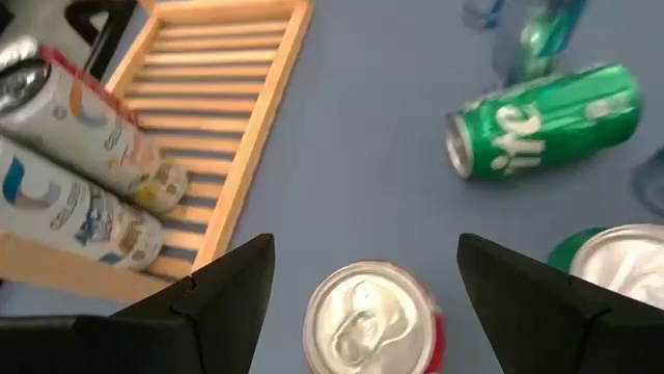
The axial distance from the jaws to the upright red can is 20 mm.
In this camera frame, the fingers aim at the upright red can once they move down.
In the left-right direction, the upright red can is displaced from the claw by 7 mm to the right.
